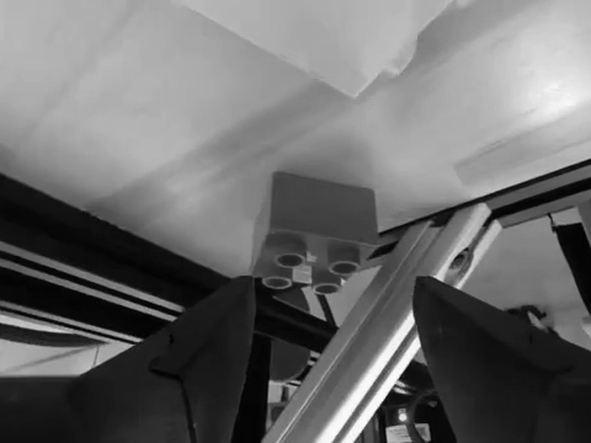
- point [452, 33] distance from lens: 3.1 inches.
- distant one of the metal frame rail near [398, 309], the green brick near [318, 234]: The metal frame rail.
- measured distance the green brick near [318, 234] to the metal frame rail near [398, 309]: 1.7 inches.
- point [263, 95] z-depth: 3.7 inches.
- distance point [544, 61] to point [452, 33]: 0.9 inches.
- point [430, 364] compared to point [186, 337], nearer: Point [186, 337].
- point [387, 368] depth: 5.2 inches.
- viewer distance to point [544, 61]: 3.3 inches.
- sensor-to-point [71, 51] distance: 3.3 inches.
